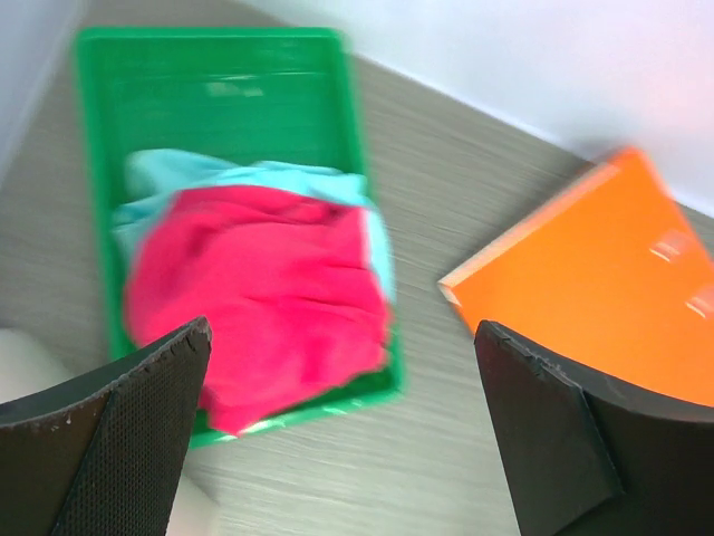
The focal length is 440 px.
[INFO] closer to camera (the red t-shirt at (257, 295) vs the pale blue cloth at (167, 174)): red t-shirt
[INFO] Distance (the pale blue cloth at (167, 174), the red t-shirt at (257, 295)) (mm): 177
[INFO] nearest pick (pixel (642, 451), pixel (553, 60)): pixel (642, 451)
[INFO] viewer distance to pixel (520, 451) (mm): 111
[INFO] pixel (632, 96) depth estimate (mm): 466
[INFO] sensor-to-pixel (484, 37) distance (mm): 443
